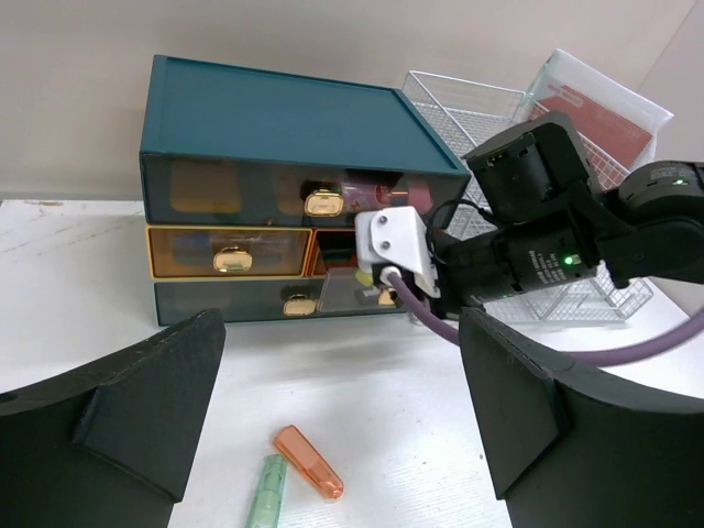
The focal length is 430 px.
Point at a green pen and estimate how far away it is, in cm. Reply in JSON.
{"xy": [265, 510], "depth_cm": 37.6}
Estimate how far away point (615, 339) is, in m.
0.688
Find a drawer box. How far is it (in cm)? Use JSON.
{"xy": [182, 252], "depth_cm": 43.2}
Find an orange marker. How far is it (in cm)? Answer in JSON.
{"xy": [289, 440], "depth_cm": 42.8}
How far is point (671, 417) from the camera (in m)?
0.049
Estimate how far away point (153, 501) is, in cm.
9.8
